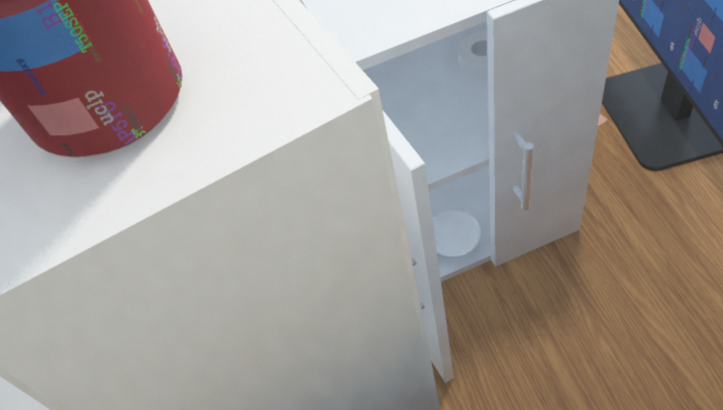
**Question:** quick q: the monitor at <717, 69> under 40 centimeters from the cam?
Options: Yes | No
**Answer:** No

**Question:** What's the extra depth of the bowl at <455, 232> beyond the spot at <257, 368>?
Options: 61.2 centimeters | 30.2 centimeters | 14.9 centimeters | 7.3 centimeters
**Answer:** 61.2 centimeters

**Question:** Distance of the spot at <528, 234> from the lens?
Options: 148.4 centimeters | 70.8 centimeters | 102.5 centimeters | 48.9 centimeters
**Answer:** 102.5 centimeters

